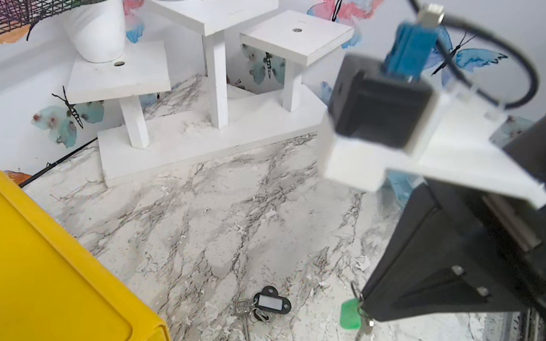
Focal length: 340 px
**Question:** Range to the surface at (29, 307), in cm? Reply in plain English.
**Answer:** The surface at (29, 307) has a depth from the camera of 17.3 cm.

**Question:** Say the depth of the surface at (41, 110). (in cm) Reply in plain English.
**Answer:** The surface at (41, 110) is at a depth of 56.8 cm.

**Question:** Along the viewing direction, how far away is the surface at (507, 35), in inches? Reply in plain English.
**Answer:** Relative to the camera, the surface at (507, 35) sits at a depth of 23.9 in.

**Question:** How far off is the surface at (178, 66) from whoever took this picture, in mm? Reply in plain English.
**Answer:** The distance from the camera to the surface at (178, 66) is 801 mm.

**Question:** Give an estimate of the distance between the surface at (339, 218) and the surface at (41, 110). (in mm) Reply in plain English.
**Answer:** The direct distance between the surface at (339, 218) and the surface at (41, 110) works out to 540 mm.

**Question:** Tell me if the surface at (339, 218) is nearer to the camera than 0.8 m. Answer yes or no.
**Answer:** Yes

